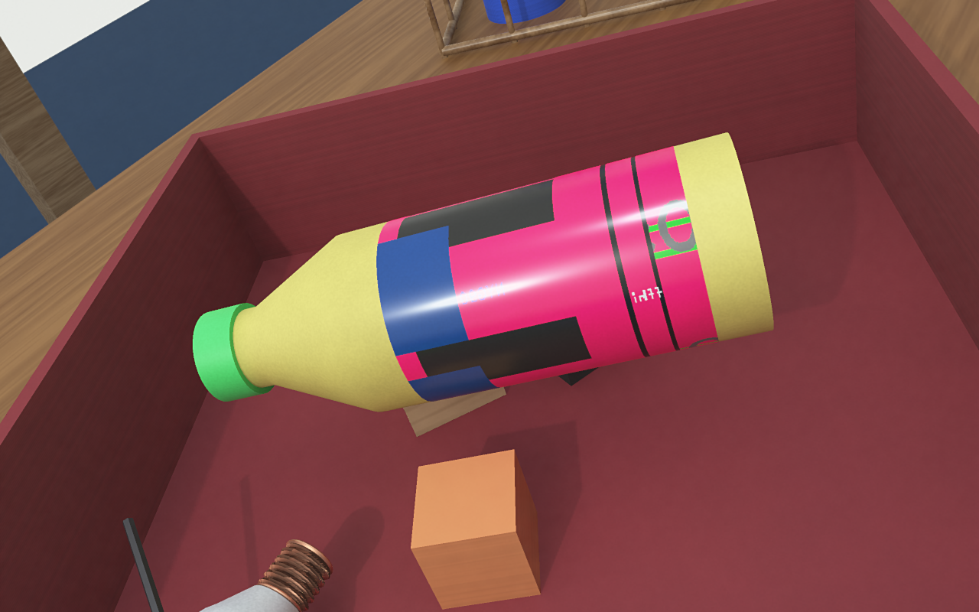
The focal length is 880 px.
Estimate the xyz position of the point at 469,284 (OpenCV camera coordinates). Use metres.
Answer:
(-0.005, -0.006, 0.239)

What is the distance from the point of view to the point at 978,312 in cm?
27.6

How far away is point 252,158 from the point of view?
0.413 m

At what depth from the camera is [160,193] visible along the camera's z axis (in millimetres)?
369

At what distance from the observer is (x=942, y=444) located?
0.259 meters

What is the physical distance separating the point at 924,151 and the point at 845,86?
0.087 metres

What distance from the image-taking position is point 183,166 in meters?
0.389

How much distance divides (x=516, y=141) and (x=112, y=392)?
200 mm

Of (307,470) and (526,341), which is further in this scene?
(307,470)

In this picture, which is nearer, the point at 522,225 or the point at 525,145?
the point at 522,225

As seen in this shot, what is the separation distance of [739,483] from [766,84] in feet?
0.625

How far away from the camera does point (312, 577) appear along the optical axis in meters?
0.258

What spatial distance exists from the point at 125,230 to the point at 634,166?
0.387 metres

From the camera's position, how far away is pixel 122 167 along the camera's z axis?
3102mm

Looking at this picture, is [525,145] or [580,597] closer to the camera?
[580,597]

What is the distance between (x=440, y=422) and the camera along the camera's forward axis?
12.60 inches

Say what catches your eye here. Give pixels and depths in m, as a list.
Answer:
- cube (476,530): 0.242 m

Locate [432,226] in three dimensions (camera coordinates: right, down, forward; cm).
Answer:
(-1.6, -2.3, 25.1)
